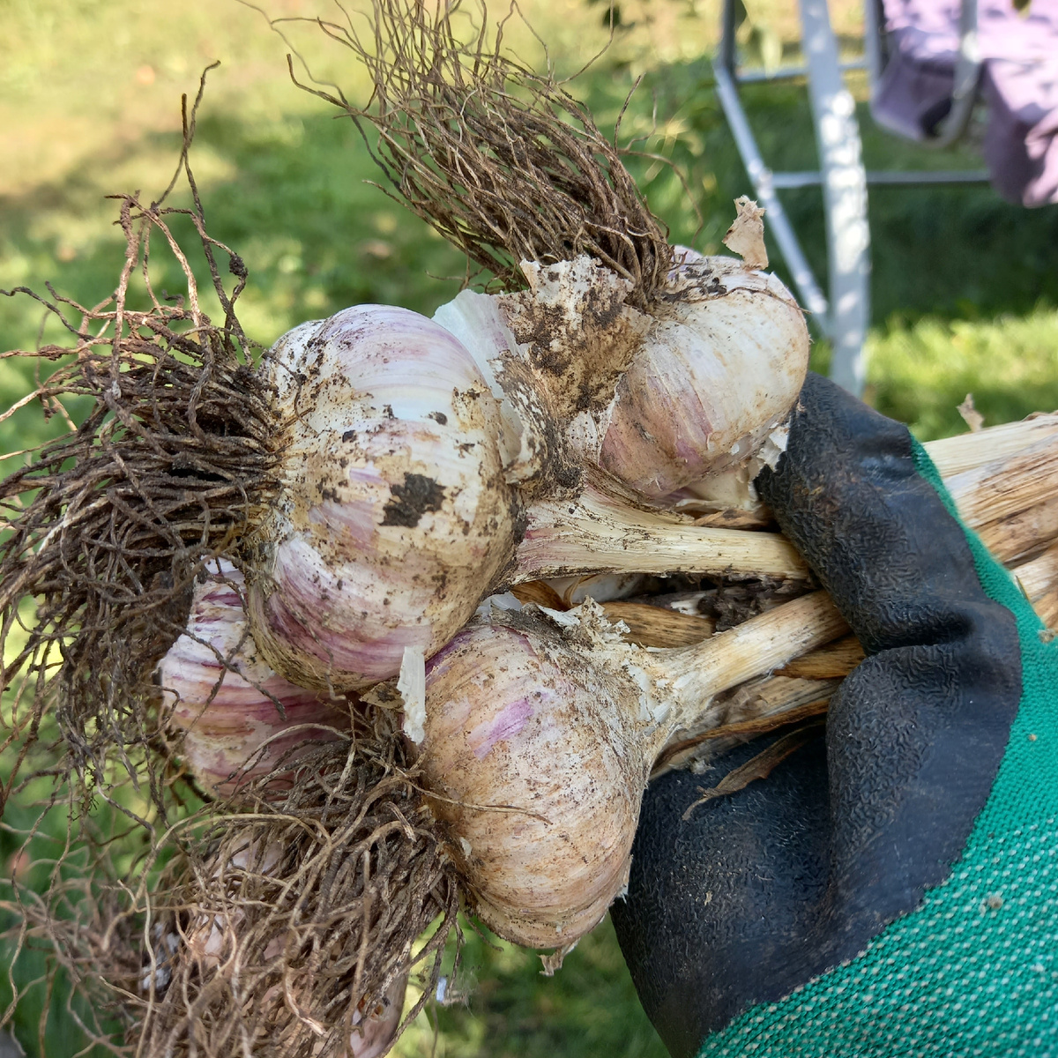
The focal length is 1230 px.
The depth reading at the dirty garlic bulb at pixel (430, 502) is two hundred twenty millimetres.
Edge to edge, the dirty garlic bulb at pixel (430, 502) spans sixty-nine millimetres.
